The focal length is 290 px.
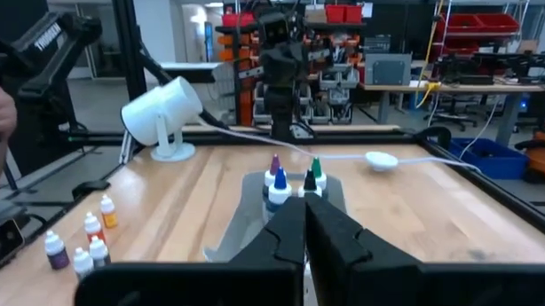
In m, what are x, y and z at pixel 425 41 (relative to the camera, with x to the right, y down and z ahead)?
(1.872, -1.367, 3.480)

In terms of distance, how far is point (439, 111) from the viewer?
3.517 metres

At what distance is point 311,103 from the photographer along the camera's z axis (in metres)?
2.313

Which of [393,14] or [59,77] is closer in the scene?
[59,77]

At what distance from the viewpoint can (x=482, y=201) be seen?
488 mm

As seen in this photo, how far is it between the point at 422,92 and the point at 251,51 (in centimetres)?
137.7

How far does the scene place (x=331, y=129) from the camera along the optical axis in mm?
836

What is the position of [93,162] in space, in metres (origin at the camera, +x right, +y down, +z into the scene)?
(-1.642, 0.089, 2.648)

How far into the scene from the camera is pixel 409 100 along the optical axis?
3.537m

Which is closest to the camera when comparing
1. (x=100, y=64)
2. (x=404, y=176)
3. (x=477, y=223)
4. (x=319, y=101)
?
(x=477, y=223)

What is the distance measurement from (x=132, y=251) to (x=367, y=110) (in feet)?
10.965

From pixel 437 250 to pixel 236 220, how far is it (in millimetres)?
268

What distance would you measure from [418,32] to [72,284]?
4073mm

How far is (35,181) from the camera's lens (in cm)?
230.4

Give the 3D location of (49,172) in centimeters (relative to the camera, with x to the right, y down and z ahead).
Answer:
(-191.1, 16.7, 246.6)

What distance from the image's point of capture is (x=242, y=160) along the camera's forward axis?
665 millimetres

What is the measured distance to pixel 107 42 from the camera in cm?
442.2

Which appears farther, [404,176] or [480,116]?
[480,116]

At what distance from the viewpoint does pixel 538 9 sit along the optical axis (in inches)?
153.54

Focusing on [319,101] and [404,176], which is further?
[319,101]

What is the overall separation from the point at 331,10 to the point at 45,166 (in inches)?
108.42

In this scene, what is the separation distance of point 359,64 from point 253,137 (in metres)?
1.744

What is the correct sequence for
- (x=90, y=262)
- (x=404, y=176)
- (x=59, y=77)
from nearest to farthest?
(x=90, y=262) → (x=404, y=176) → (x=59, y=77)
